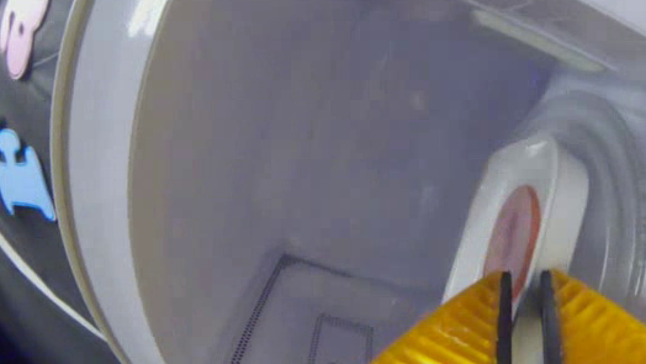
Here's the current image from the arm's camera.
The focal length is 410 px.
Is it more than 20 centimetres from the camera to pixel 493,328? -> No.
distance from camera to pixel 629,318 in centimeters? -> 8.3 centimetres from the camera.
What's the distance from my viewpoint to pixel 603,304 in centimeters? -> I'd estimate 9.5 centimetres.
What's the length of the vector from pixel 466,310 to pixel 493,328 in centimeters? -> Roughly 1.5 centimetres.
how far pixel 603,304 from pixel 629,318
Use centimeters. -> 1.3 centimetres
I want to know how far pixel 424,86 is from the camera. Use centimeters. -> I'd say 33.4 centimetres.
